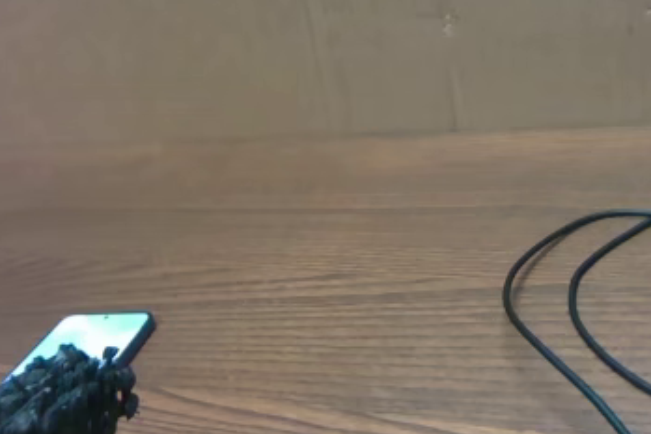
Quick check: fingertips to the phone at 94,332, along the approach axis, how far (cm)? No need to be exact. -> 26
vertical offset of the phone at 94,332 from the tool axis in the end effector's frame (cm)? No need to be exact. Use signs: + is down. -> 21
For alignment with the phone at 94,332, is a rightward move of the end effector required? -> Nope.
